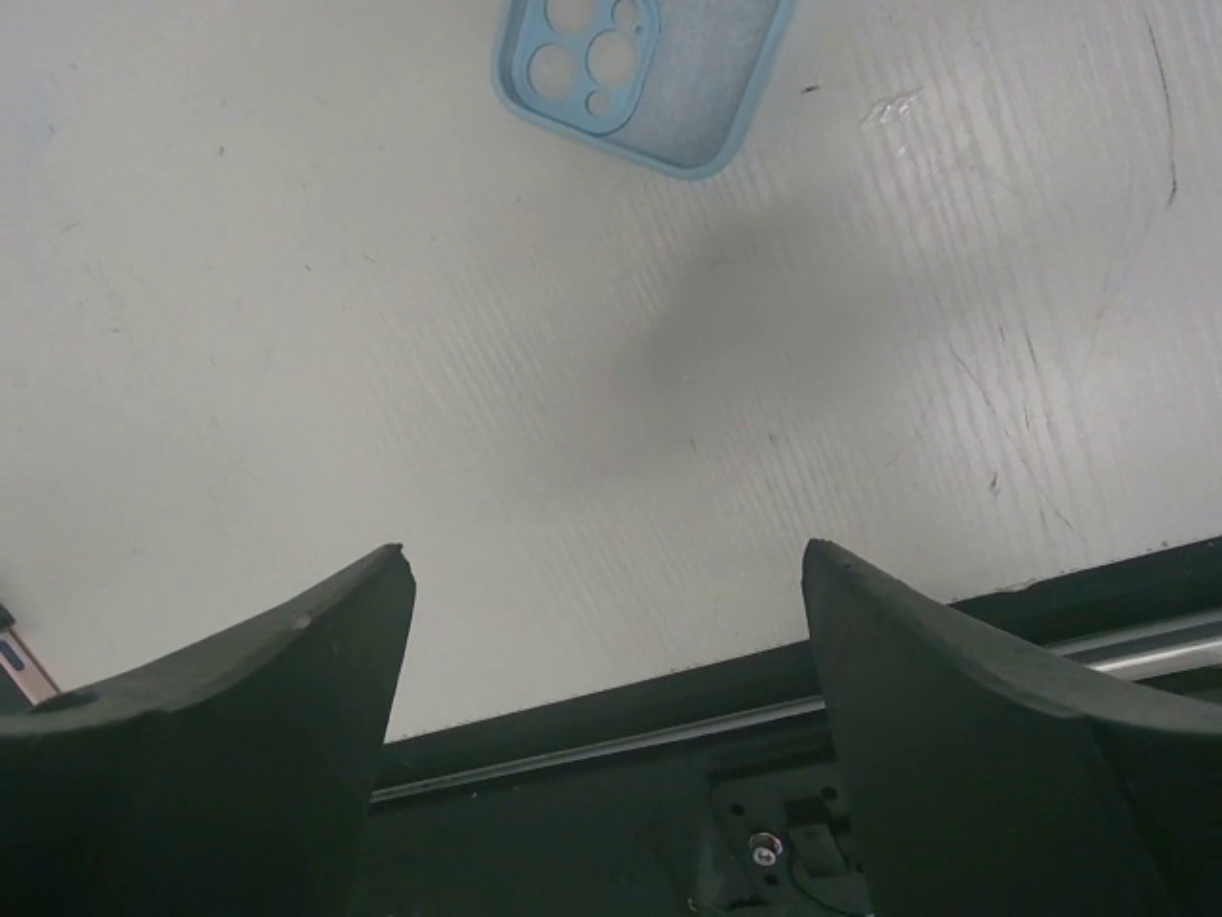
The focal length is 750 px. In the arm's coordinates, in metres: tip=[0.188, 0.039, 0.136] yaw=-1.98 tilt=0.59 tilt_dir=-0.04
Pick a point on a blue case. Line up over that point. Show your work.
Blue case: at (655, 81)
Where the gripper would land: (696, 402)
Gap right in the picture ≈ -0.014 m
Gap up in the picture ≈ 0.104 m
Picture right, in the arm's axes = (cos(yaw), sin(yaw)) = (cos(-1.98), sin(-1.98)) = (-0.398, -0.917)
Picture up, in the arm's axes = (-sin(yaw), cos(yaw)) = (0.917, -0.398)
Move = gap right × picture right + gap up × picture up = -0.014 × (-0.398, -0.917) + 0.104 × (0.917, -0.398) = (0.101, -0.029) m
New position = tip + move = (0.188, 0.039) + (0.101, -0.029) = (0.289, 0.010) m
Distance to move = √(0.101² + (-0.029)²) = 0.105 m
Lined up to begin with (within 0.02 m)? 0.105 ≥ 0.02, so no
